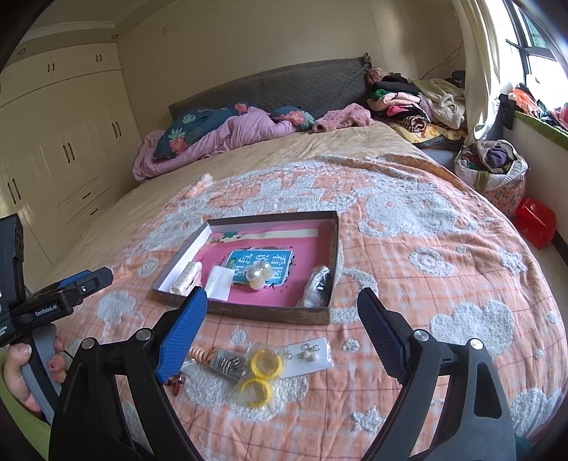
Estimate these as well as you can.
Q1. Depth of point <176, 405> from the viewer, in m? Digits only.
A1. 0.188

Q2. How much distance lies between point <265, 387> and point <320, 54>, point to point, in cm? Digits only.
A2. 241.4

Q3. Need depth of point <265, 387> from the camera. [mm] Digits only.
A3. 194

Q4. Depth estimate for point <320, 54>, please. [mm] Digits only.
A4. 1595

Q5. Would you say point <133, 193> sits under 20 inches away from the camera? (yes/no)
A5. no

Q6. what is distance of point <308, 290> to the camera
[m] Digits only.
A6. 0.273

